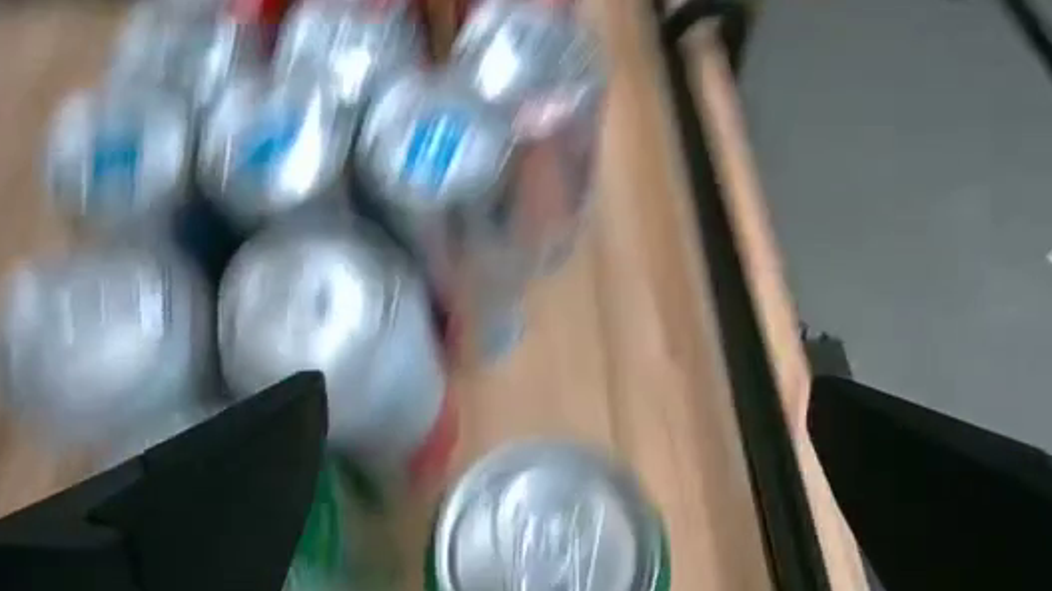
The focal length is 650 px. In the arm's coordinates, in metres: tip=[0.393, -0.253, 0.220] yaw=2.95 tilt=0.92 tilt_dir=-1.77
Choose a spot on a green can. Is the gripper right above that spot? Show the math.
Green can: pixel (547, 540)
Going straight down, the gripper lands at: (562, 494)
Gap right in the image: about -0.003 m
Gap up in the image: about -0.011 m
Image right, in the arm's axes = (cos(yaw), sin(yaw)) = (cos(2.95), sin(2.95)) = (-0.982, 0.190)
Image up, in the arm's axes = (-sin(yaw), cos(yaw)) = (-0.190, -0.982)
Move = gap right * image right + gap up * image up = -0.003 * (-0.982, 0.190) + (-0.011) * (-0.190, -0.982) = (0.005, 0.010) m
New position = tip + move = (0.393, -0.253) + (0.005, 0.010) = (0.398, -0.243) m
Distance to move = sqrt(0.005^2 + 0.010^2) = 0.011 m
Lined up (within 0.02 m)? 0.011 < 0.02, so yes
